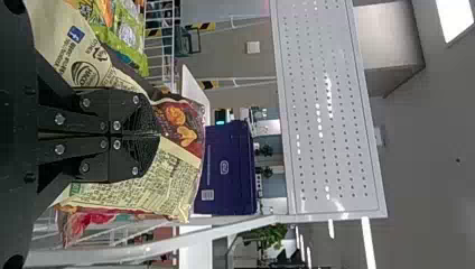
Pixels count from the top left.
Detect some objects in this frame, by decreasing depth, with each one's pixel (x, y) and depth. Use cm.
green plant: [267, 173]; 1344.4 cm
green plant: [269, 235]; 729.6 cm
dark blue box: [227, 186]; 132.1 cm
white perforated metal shelf: [333, 170]; 49.4 cm

